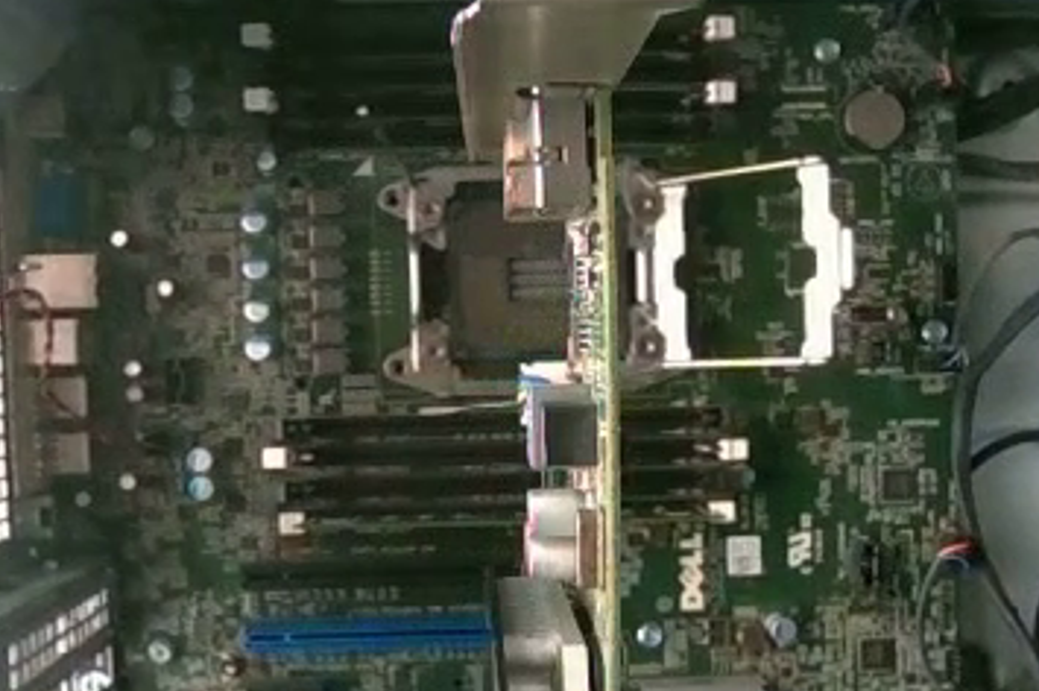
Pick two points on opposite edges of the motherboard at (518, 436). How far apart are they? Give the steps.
Physical size ~ 29.5 cm
Edges: (51, 441), (944, 432)
Size in the image = sqrt((944 - 51)**2 + (441 - 432)**2) = 893 px
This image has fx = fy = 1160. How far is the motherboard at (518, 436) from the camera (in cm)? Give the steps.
Depth = focal length * physical size / size in the image = 1160 * 29.5 / 893 = 38.3 cm
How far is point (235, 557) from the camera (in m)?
0.39
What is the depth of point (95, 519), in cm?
38.0
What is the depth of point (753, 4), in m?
0.38
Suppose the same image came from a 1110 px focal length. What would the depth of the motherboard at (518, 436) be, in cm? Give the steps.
Depth = focal length * physical size / size in the image = 1110 * 29.5 / 893 = 36.7 cm
